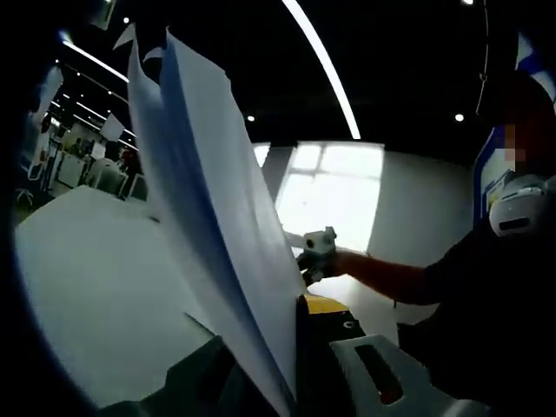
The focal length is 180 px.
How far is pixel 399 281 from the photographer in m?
0.378

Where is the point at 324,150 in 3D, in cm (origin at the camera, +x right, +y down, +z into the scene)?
(58.5, -109.3, 329.6)

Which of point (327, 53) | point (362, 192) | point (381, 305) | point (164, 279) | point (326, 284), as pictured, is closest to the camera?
point (164, 279)

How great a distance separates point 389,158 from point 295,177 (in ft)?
5.701

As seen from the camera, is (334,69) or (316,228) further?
(316,228)

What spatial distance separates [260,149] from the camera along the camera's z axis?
4.108 metres

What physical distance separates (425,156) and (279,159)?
9.131 feet

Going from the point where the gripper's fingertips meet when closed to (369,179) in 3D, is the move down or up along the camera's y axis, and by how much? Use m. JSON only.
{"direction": "up", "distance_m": 0.522}

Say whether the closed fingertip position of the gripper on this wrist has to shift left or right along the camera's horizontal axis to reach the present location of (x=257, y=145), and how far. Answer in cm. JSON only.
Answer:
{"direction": "left", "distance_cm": 86.2}

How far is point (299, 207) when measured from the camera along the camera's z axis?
319.1 cm

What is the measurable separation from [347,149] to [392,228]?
1.594 metres

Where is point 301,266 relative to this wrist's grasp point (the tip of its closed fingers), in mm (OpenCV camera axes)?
(24, 95, 327)

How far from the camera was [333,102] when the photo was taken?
2.526 m

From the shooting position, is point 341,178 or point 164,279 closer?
point 164,279

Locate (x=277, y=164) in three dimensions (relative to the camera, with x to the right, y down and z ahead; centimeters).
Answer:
(-31.9, -89.6, 363.1)

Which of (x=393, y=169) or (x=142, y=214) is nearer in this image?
(x=142, y=214)

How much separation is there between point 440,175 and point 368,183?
1.253 meters

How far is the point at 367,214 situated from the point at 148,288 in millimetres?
2751

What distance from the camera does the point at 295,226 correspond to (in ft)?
10.198

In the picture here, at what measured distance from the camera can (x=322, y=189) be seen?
10.066 feet

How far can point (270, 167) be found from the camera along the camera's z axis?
12.132ft

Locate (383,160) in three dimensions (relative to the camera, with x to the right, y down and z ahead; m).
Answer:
(1.488, -0.803, 2.694)

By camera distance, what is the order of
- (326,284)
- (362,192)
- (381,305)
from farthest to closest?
(362,192), (326,284), (381,305)

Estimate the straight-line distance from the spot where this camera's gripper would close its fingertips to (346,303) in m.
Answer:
0.351

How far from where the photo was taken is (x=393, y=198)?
96.24 inches

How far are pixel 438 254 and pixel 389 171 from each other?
1.496m

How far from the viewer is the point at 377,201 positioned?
2.559 meters
